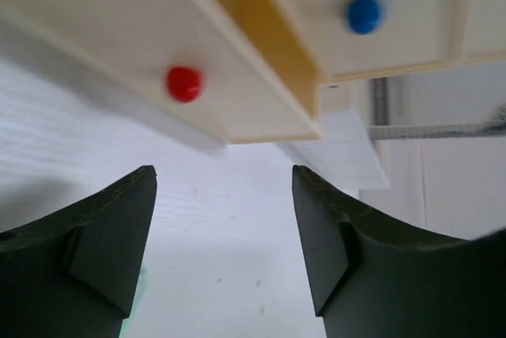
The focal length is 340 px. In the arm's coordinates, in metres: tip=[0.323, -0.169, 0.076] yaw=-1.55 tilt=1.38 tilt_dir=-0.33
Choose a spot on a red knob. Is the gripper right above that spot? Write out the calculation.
Red knob: pixel (185, 80)
Going straight down, the gripper lands at: (123, 182)
Error right in the picture ~ -0.008 m, after correcting for the viewing angle (in raw pixels, the point is right of the landing spot)
Error up in the picture ~ 0.045 m
Picture right, in the arm's axes = (cos(yaw), sin(yaw)) = (cos(-1.55), sin(-1.55)) = (0.021, -1.000)
Picture up, in the arm's axes = (-sin(yaw), cos(yaw)) = (1.000, 0.021)
Move = error right * picture right + error up * picture up = -0.008 * (0.021, -1.000) + 0.045 * (1.000, 0.021) = (0.045, 0.009) m
New position = tip + move = (0.323, -0.169) + (0.045, 0.009) = (0.368, -0.160) m
Length of the move = sqrt(0.045**2 + 0.009**2) = 0.046 m
Lined up (within 0.02 m)? 0.046 >= 0.02, so no
